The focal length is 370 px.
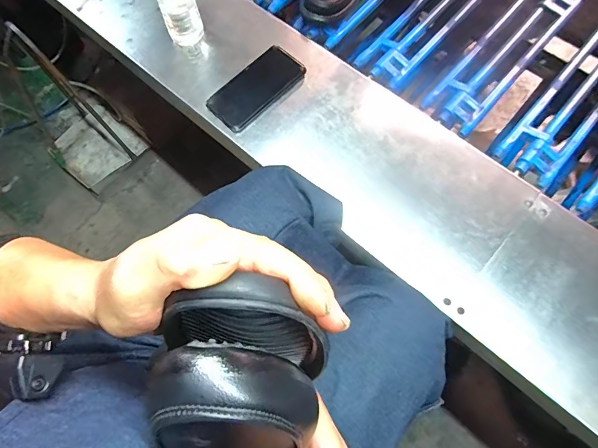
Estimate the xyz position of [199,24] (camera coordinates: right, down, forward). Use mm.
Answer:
(-177, -352, 647)

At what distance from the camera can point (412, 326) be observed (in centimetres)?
45.3

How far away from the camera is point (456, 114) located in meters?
0.660

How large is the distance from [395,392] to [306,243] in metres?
0.215

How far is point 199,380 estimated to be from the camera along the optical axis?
15.0 centimetres

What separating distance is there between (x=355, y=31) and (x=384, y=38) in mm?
318

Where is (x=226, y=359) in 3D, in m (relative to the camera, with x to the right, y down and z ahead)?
(-0.031, 0.057, 0.156)

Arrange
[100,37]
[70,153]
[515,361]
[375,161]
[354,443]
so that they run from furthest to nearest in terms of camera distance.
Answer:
[70,153], [100,37], [375,161], [515,361], [354,443]

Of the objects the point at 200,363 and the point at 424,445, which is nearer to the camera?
the point at 200,363

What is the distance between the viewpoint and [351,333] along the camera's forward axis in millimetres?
457

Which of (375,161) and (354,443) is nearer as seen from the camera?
(354,443)

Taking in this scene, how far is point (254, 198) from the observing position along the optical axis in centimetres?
48.4

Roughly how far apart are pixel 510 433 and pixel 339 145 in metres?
1.180

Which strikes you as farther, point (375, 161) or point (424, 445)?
point (424, 445)

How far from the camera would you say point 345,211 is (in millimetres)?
560

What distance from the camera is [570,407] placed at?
0.490 meters

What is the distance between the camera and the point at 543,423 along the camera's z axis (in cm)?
118.0

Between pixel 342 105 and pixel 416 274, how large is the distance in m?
0.292

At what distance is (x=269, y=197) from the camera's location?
492 mm

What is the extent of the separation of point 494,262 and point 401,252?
0.408 ft

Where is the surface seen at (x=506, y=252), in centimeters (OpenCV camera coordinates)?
(28.7, 3.9, 54.6)

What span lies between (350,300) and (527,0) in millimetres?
737

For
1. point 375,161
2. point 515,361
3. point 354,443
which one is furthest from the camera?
point 375,161
